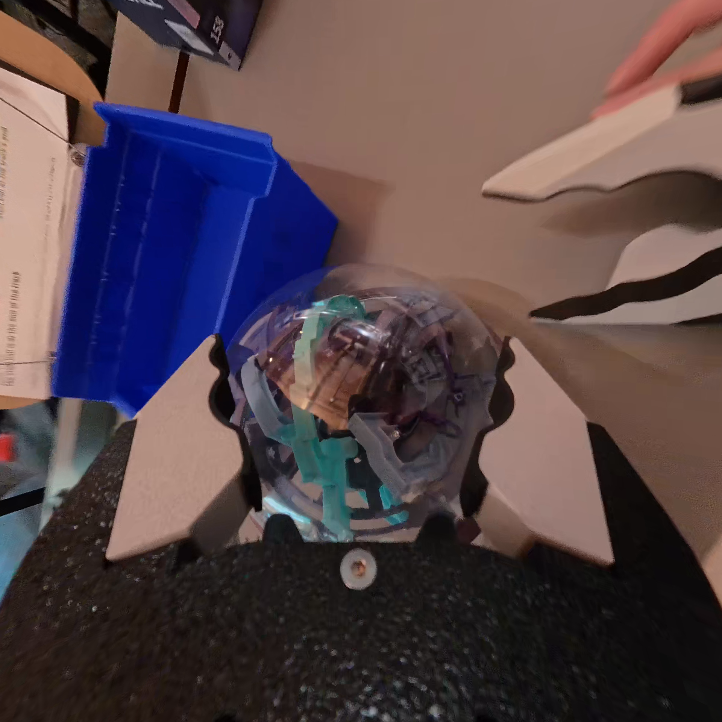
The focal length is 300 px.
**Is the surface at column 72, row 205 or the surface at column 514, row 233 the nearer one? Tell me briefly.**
The surface at column 514, row 233, I think.

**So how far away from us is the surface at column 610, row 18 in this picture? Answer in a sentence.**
It's 185 mm away.

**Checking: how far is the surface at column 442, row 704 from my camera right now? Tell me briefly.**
Around 38 mm.

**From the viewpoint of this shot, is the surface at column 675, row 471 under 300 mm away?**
Yes.

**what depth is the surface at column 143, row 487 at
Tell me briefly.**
Around 66 mm.

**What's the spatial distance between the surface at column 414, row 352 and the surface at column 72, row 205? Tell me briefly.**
About 349 mm apart.

